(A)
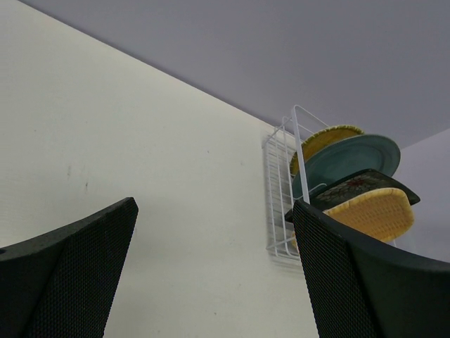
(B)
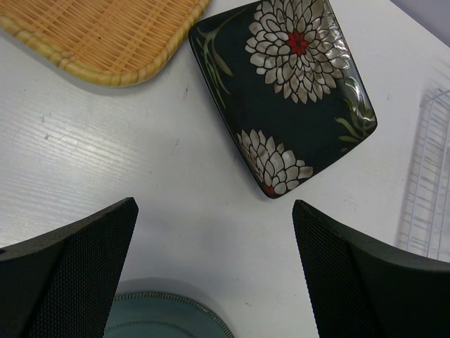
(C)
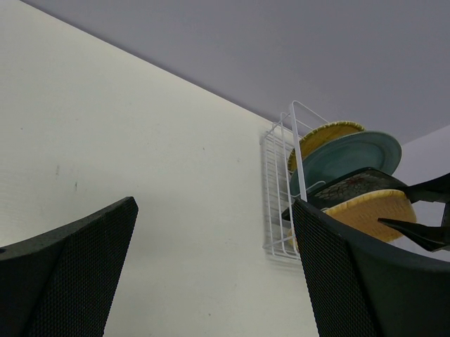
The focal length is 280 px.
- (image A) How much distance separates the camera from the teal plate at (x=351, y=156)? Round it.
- Looks like 53 cm.
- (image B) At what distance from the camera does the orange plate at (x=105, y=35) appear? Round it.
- Roughly 24 cm.
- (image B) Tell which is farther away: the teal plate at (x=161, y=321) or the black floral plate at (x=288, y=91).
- Probably the black floral plate.
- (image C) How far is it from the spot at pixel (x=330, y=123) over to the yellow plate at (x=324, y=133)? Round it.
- Approximately 2 cm.
